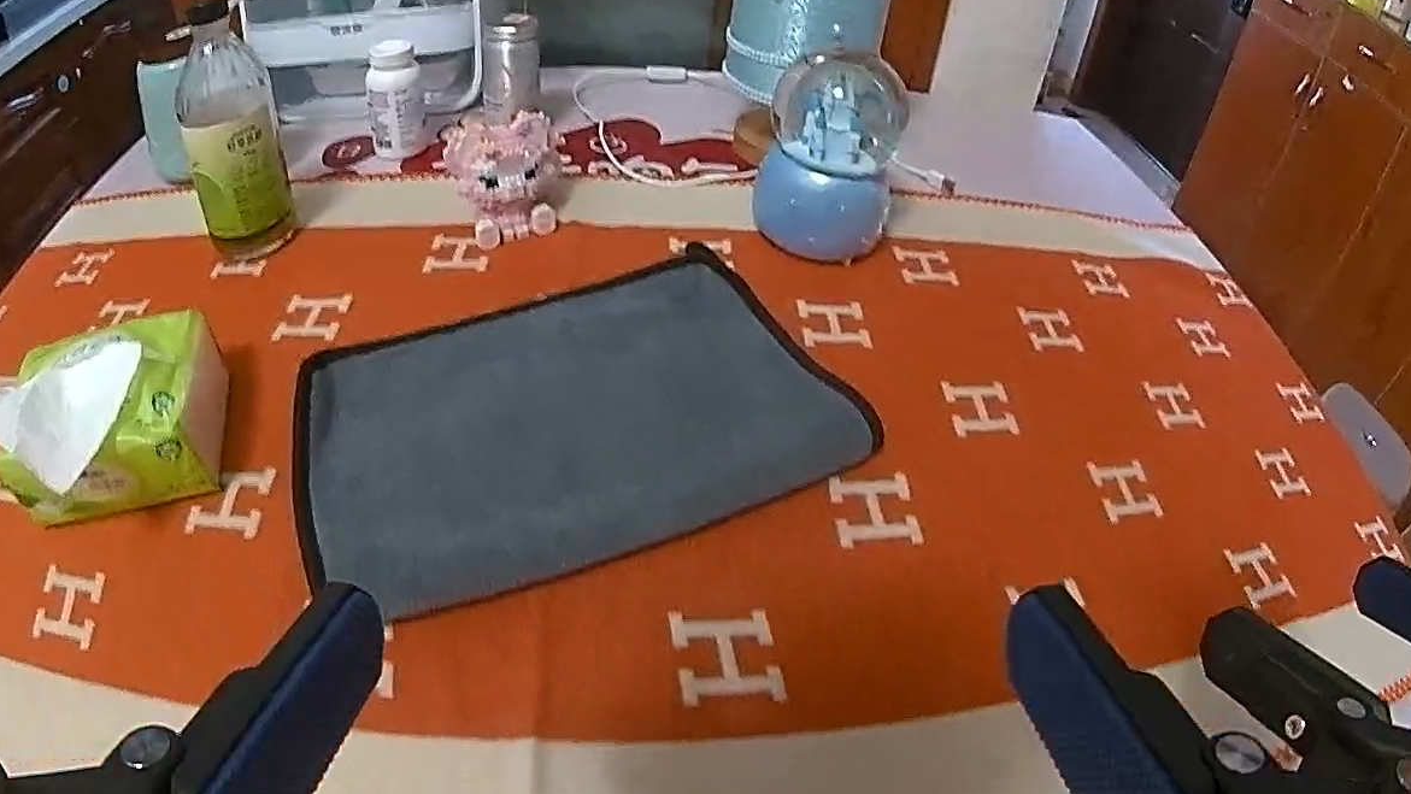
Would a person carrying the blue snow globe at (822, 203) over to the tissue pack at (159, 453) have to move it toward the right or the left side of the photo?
left

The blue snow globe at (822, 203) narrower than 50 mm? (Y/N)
N

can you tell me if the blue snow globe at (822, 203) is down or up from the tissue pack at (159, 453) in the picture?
up

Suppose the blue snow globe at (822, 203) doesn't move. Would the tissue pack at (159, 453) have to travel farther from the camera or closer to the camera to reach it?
farther

